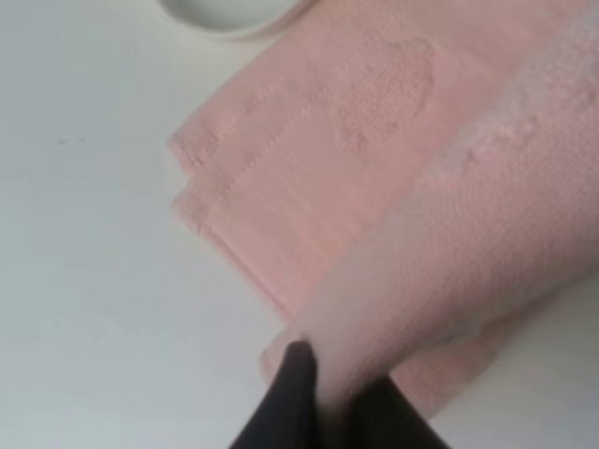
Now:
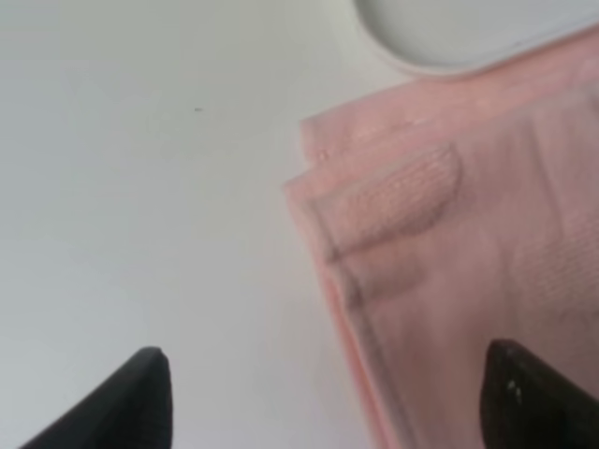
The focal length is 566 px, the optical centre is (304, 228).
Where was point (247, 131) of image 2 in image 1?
[125, 165]
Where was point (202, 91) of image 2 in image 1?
[74, 142]
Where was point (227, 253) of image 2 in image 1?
[142, 282]
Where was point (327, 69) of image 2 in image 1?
[176, 83]
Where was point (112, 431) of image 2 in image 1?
on the gripper
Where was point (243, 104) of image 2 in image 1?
[114, 141]
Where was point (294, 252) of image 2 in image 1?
[199, 260]
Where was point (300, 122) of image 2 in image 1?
[168, 139]
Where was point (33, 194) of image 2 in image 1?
out of view
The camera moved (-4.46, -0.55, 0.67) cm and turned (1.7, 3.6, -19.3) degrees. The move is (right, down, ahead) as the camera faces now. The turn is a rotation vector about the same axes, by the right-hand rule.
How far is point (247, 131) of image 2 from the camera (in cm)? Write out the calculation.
Match in image 1: (125, 165)
Lens distortion: small
Without the rotation = (125, 165) rotated by (-1.7, -3.6, 19.3) degrees = (115, 118)
Disparity in x = 115 - 247 = -132 px
Pixels from centre = 115 - 304 = -189 px
Depth = (focal length · move right - pixels from centre · move ahead) / disparity = (566 · (-4.46) - (-189) · 0.67) / (-132) = (-2524.36 - (-126.63)) / (-132) = -2397.73 / (-132) = 18.2 cm
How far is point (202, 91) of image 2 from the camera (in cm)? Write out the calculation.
Match in image 1: (74, 142)
Lens distortion: small
Without the rotation = (74, 142) rotated by (-1.7, -3.6, 19.3) degrees = (74, 78)
Disparity in x = 74 - 202 = -128 px
Pixels from centre = 74 - 304 = -230 px
Depth = (focal length · move right - pixels from centre · move ahead) / disparity = (566 · (-4.46) - (-230) · 0.67) / (-128) = (-2524.36 - (-154.1)) / (-128) = -2370.26 / (-128) = 18.5 cm
